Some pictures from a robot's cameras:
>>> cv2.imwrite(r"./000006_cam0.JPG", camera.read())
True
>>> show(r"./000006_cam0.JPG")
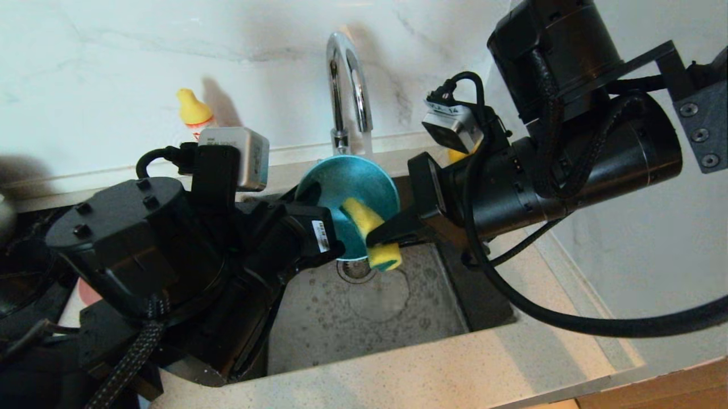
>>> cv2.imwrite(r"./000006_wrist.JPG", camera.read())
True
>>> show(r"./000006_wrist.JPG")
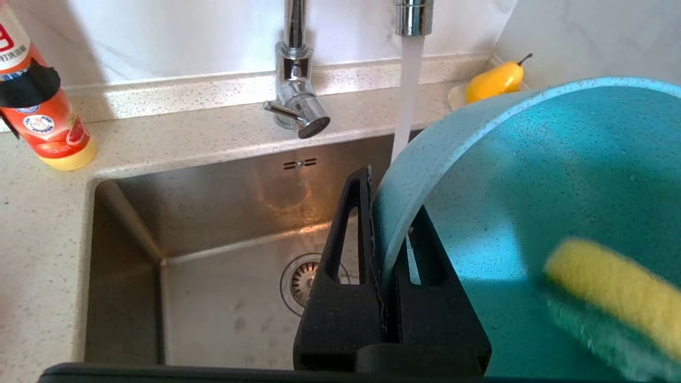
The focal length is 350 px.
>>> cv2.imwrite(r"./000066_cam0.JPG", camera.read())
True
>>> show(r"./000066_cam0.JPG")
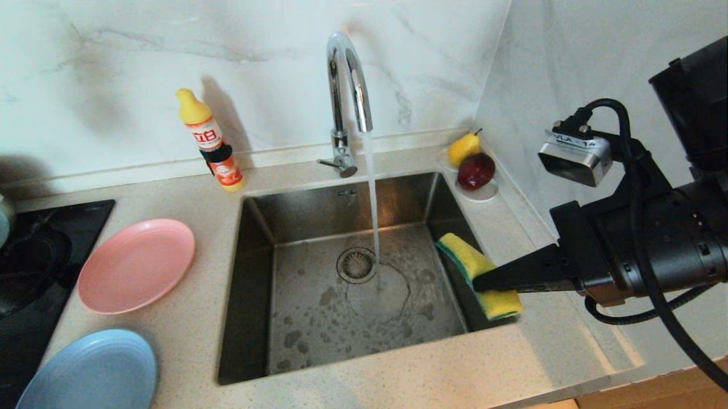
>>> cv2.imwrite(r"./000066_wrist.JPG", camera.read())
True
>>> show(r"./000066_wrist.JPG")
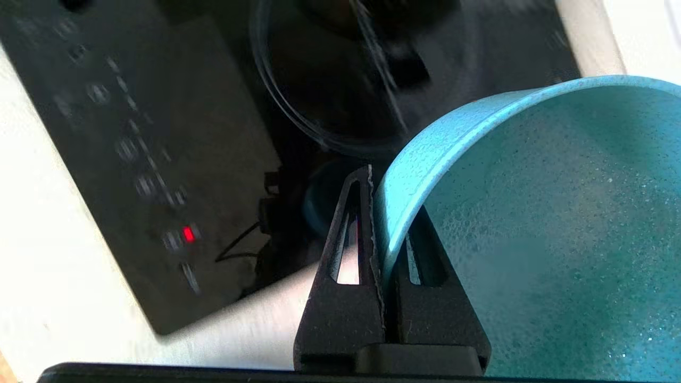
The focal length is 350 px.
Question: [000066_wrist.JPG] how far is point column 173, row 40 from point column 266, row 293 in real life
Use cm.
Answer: Estimated: 21.3 centimeters.

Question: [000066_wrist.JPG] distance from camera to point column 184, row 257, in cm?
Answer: That's 26.4 centimeters.

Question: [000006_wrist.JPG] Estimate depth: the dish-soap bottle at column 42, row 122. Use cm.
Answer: That's 34.1 centimeters.

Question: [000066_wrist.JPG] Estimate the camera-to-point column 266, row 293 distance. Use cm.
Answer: I'd say 28.1 centimeters.

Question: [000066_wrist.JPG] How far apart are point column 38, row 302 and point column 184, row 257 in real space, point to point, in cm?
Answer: About 10.5 centimeters apart.

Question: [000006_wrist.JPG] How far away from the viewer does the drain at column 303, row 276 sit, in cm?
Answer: About 57.7 centimeters.

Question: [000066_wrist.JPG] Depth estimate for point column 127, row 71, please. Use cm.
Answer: Roughly 25.6 centimeters.

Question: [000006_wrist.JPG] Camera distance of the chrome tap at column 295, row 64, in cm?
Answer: About 42.6 centimeters from the camera.

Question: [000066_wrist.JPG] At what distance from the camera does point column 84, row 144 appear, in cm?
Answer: Point column 84, row 144 sits about 24.7 centimeters away.

